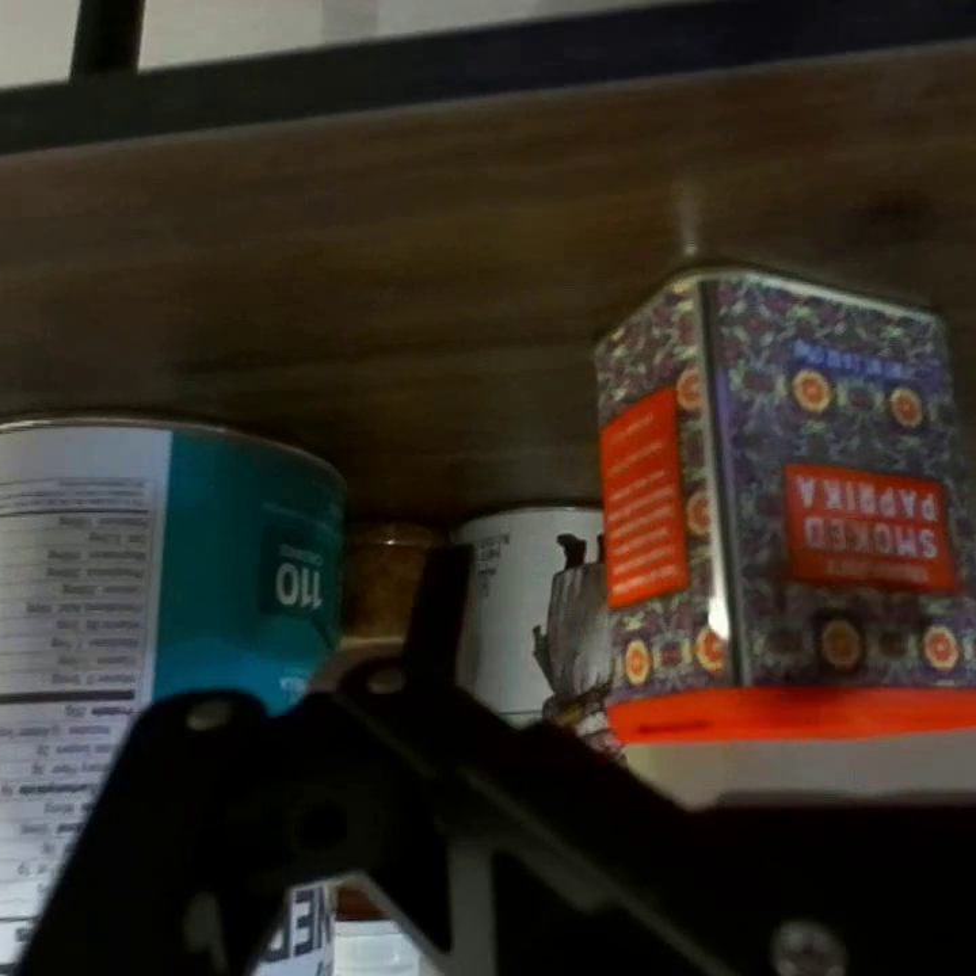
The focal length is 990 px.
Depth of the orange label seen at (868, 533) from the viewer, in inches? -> 7 in
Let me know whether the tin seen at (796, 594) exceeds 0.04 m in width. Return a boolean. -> true
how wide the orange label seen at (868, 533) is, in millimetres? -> 20 mm
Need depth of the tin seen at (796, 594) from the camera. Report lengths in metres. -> 0.16 m
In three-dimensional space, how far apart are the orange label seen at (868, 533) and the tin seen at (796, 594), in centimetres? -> 2 cm
